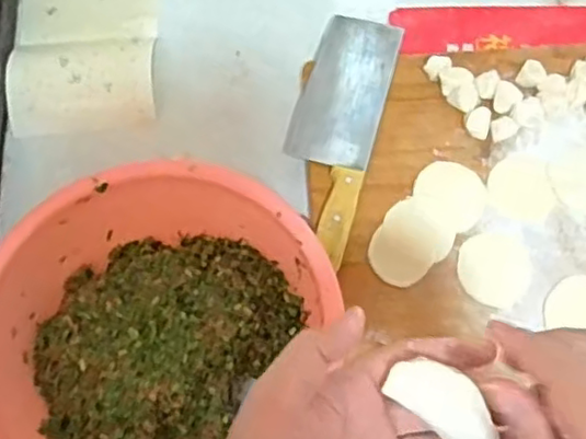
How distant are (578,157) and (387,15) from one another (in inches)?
10.30

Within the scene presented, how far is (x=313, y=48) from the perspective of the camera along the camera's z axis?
0.776 metres

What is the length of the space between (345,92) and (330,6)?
14.4 centimetres

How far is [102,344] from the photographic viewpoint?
1.978 feet

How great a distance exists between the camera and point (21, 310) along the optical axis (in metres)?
0.625

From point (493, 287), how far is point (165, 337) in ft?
0.961

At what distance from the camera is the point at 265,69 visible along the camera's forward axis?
76.5 centimetres

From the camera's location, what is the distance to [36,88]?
0.749 metres

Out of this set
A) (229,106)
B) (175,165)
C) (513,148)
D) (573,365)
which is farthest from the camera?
(229,106)

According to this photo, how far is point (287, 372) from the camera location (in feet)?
0.924

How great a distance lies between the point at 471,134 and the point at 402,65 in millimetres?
102

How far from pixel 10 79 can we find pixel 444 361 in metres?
0.590

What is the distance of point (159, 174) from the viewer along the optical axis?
622mm

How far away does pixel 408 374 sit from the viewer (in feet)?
1.005

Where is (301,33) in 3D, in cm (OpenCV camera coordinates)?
(1.1, -20.2, 78.2)

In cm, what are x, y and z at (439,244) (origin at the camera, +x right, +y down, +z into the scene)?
(13.7, 2.4, 65.1)

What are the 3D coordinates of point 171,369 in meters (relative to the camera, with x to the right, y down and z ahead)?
(-0.098, 0.123, 0.587)

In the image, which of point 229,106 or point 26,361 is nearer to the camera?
point 26,361

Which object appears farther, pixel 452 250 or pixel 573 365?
pixel 452 250

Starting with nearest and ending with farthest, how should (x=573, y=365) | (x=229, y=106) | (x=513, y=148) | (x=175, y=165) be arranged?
(x=573, y=365) → (x=175, y=165) → (x=513, y=148) → (x=229, y=106)

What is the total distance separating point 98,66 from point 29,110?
0.269ft

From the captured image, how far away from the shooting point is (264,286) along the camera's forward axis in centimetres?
62.8

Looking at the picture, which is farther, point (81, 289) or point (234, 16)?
point (234, 16)
